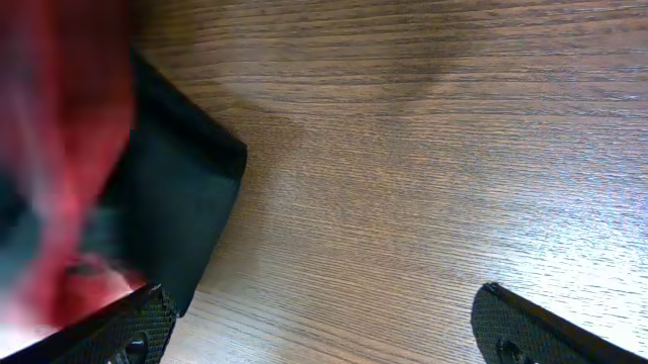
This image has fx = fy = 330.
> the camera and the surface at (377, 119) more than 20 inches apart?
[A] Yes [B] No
B
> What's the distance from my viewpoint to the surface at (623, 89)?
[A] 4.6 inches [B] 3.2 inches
A
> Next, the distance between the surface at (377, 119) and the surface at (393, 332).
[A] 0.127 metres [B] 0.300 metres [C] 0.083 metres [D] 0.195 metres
A
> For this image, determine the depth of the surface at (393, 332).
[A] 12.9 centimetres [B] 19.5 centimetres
B
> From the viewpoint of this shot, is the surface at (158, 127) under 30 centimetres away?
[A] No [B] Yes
B
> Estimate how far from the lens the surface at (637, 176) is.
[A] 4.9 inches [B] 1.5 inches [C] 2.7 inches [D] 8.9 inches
A
